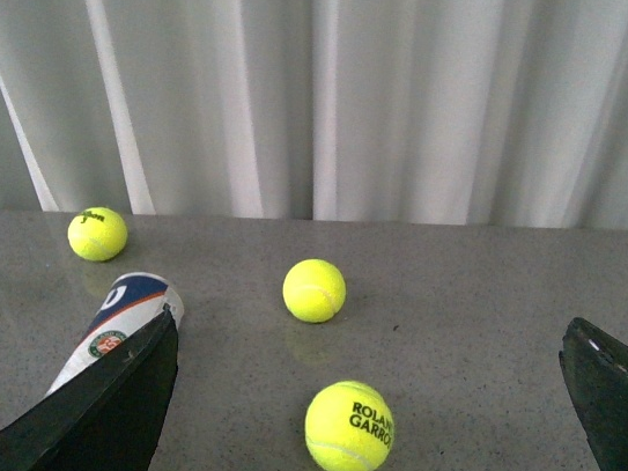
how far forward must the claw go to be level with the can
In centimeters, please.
26 centimetres
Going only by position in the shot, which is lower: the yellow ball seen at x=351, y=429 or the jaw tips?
The yellow ball seen at x=351, y=429
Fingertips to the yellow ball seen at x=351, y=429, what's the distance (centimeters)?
26 centimetres
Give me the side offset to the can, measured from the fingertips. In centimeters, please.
Left 18 centimetres
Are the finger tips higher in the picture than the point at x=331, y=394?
Yes
